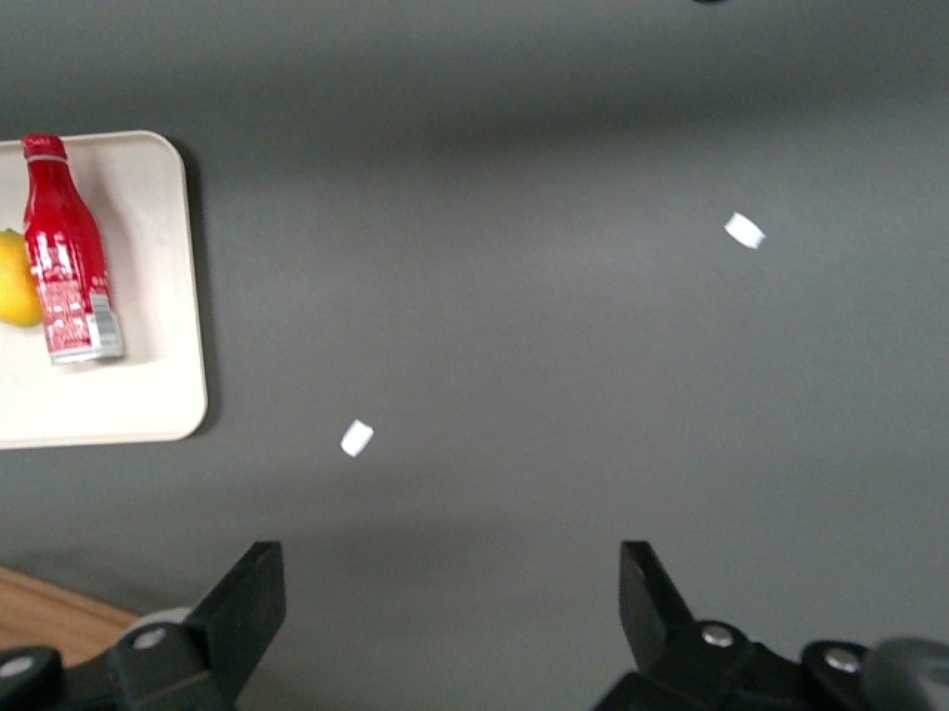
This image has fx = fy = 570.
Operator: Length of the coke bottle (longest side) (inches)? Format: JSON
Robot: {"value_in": 7.2}
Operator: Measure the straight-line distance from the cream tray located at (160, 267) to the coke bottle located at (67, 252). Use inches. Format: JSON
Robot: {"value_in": 2.7}
